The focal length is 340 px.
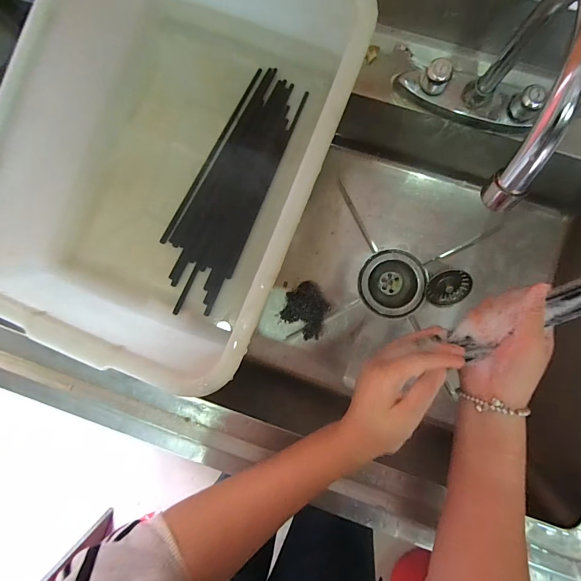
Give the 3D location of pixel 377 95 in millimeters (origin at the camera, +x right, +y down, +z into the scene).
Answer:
(102, -228, 362)

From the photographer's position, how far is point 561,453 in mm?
412

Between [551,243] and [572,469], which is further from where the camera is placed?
[551,243]

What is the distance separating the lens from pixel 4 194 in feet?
1.156

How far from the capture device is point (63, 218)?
40.3 cm

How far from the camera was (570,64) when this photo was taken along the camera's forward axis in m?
0.150

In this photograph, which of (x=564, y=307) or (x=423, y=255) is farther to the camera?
(x=423, y=255)

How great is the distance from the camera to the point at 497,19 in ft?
1.035

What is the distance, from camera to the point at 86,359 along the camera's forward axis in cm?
31.9

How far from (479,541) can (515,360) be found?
0.152 m

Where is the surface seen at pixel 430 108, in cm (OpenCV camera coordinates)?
(16.3, -21.2, 35.7)

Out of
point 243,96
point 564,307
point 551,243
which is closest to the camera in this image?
point 564,307

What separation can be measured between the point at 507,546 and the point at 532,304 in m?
0.202

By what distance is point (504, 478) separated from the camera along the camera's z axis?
292mm

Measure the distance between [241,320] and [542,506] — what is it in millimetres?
435

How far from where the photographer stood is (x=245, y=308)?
300 millimetres

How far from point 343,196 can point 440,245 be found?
18.6 centimetres

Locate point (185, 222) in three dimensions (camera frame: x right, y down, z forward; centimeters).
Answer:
(-12.1, -8.4, 40.5)

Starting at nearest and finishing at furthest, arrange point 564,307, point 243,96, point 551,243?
point 564,307, point 243,96, point 551,243

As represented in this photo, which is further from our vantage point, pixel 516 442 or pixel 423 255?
pixel 423 255

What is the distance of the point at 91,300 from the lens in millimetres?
409

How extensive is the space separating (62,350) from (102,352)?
0.115 feet
